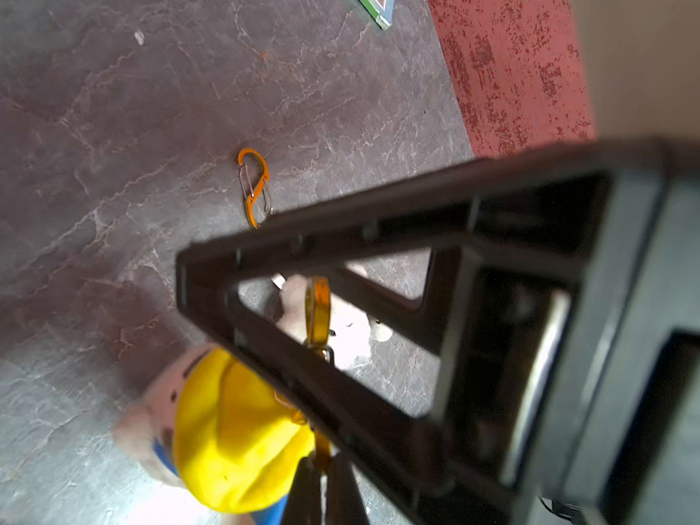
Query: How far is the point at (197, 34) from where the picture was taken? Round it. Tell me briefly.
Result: The point at (197, 34) lies at roughly 23 cm from the camera.
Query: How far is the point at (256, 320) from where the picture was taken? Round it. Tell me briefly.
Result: The point at (256, 320) lies at roughly 8 cm from the camera.
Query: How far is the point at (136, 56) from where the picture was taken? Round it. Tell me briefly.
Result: The point at (136, 56) lies at roughly 19 cm from the camera.
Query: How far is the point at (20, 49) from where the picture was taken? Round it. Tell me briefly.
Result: The point at (20, 49) lies at roughly 15 cm from the camera.
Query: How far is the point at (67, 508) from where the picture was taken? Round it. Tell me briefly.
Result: The point at (67, 508) lies at roughly 14 cm from the camera.
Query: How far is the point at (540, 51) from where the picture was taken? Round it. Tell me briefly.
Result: The point at (540, 51) lies at roughly 52 cm from the camera.
